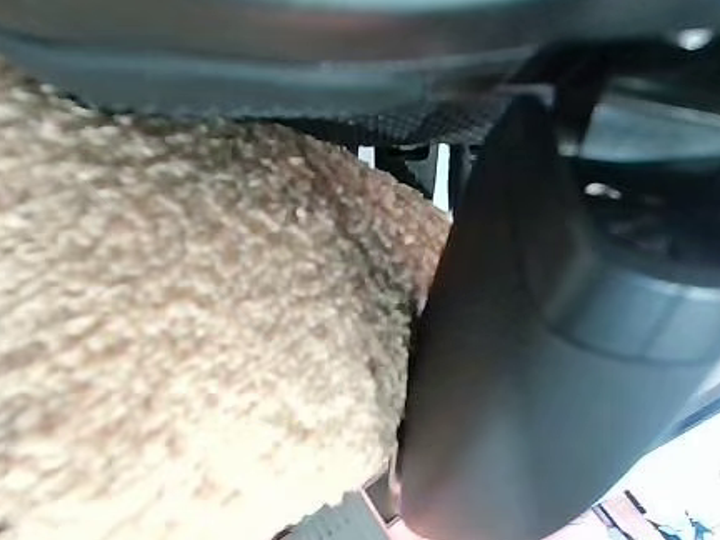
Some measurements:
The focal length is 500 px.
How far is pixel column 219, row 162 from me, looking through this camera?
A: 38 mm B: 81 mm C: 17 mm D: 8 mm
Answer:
B
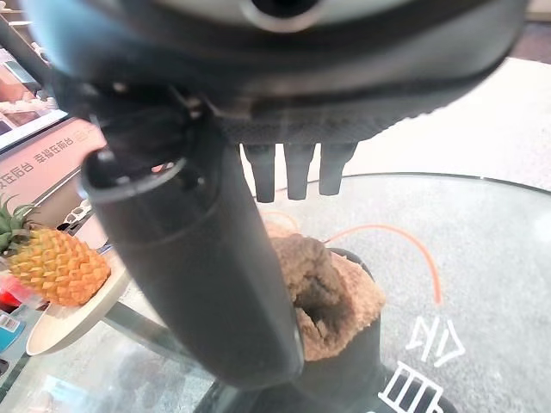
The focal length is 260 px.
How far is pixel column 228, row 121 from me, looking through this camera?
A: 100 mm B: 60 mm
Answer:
B
